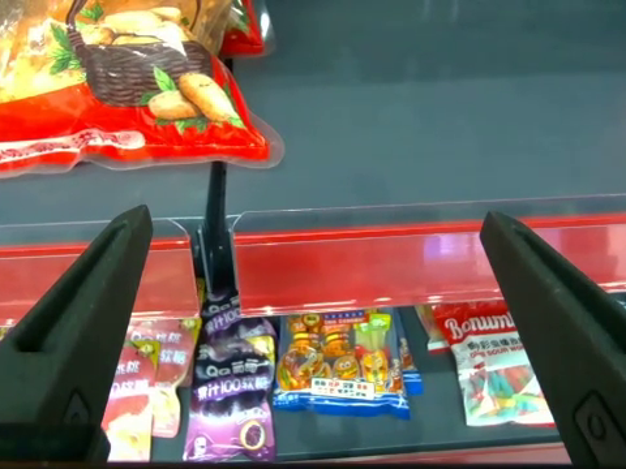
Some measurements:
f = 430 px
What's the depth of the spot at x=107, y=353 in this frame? 0.090 metres
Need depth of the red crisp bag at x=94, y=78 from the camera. 0.213 metres
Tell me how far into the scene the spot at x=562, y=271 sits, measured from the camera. 0.105 metres
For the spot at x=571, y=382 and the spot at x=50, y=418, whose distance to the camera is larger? the spot at x=571, y=382
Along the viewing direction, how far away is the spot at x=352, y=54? 0.309 metres
